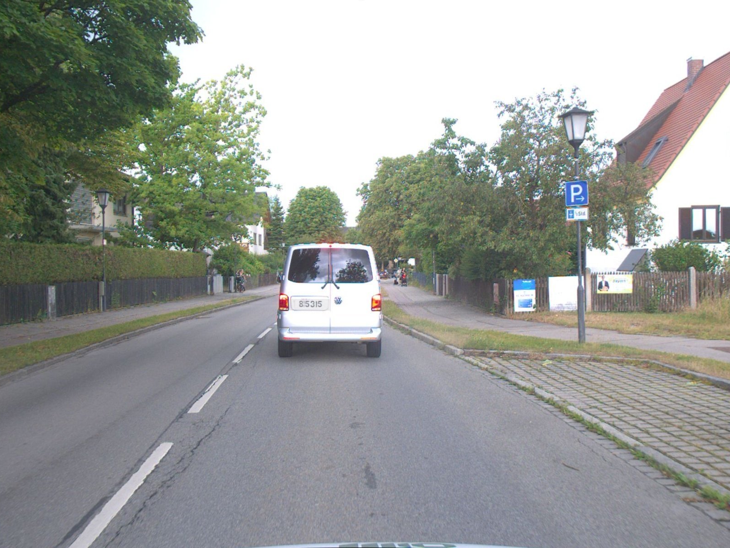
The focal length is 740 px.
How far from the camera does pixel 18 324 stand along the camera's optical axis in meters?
20.3

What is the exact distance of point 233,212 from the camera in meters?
41.7

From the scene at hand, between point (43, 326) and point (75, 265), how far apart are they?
334cm

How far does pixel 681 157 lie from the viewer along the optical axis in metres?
27.6

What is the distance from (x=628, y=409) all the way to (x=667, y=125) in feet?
86.0

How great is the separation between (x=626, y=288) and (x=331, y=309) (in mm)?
11804

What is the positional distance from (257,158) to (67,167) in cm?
1411

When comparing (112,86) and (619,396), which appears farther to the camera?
(112,86)

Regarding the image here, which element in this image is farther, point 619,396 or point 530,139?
point 530,139

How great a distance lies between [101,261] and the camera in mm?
26083

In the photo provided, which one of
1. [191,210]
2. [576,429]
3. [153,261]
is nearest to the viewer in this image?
[576,429]

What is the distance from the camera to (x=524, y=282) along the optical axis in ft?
68.6

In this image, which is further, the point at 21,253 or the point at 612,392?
the point at 21,253

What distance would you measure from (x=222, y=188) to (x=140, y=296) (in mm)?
9843

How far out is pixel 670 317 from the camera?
18240mm

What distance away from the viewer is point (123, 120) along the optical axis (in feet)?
47.4

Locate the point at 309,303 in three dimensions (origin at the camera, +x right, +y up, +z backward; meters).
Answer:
(-0.93, -0.46, -12.27)

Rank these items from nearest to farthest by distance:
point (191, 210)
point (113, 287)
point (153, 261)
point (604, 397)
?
1. point (604, 397)
2. point (113, 287)
3. point (153, 261)
4. point (191, 210)

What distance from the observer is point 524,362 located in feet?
40.2

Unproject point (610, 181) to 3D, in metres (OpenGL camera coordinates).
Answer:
(7.12, 2.55, -21.42)

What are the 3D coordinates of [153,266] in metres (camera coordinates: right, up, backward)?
(-9.22, 0.30, -32.10)

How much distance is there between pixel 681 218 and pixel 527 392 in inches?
817

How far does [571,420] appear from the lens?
7690 mm
